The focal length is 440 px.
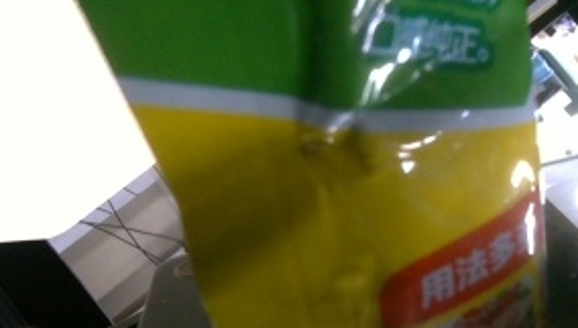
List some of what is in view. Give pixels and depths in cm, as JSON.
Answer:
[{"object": "pouch", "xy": [347, 172], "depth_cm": 5.5}]

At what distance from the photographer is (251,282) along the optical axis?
0.187 feet

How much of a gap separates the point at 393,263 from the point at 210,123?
0.029 metres

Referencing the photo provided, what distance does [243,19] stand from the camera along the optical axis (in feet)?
0.160

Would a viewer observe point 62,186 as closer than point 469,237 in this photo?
No

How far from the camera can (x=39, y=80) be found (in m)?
0.329

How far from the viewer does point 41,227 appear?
533 millimetres

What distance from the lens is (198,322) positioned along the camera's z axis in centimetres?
7.0

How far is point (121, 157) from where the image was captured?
0.502m

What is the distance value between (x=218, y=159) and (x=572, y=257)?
6.1 cm

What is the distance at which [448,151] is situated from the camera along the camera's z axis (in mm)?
57

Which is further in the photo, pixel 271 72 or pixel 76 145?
pixel 76 145

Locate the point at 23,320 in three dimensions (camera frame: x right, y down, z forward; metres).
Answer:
(-0.640, 0.381, 1.150)

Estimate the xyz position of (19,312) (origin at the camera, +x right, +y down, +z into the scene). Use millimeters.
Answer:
(-653, 363, 1157)

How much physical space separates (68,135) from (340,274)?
0.404 meters

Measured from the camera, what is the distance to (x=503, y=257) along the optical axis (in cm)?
6.1

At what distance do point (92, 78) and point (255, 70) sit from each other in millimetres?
348

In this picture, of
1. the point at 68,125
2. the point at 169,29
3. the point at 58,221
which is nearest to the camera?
the point at 169,29
